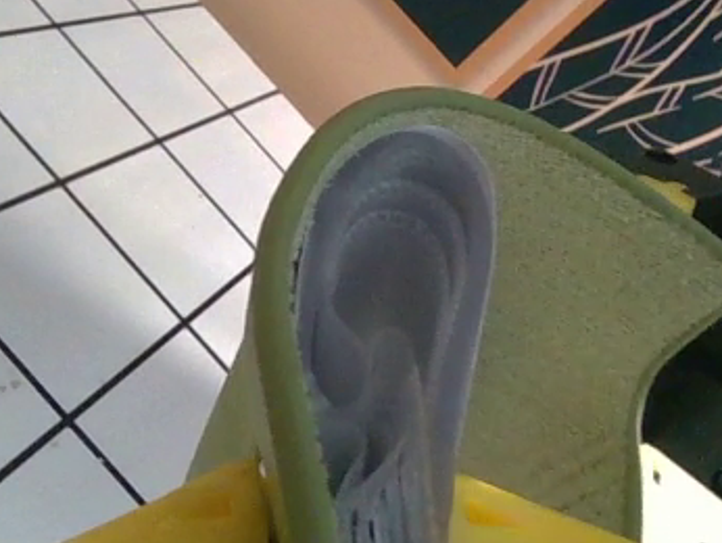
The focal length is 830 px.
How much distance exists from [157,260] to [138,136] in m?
0.099

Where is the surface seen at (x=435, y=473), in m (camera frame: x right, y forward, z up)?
(0.007, 0.077, -0.018)

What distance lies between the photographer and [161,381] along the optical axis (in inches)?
15.84

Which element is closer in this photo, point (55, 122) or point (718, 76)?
point (55, 122)

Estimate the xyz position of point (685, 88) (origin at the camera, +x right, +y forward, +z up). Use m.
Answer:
(0.256, 0.650, 0.144)

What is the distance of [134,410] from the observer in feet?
1.247

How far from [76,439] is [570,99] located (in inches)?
19.32

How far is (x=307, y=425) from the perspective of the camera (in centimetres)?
7.2

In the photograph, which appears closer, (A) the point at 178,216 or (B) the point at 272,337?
(B) the point at 272,337

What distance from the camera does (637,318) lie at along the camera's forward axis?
0.149 metres

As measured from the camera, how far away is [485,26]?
0.679 meters

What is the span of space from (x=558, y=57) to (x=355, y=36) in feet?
0.570

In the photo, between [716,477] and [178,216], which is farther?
[178,216]

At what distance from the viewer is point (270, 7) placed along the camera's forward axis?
28.46 inches

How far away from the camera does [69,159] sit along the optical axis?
0.448 metres

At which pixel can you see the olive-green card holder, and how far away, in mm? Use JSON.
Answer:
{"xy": [587, 314], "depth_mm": 146}

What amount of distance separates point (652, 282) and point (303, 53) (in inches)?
24.48

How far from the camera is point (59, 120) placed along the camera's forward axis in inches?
18.17
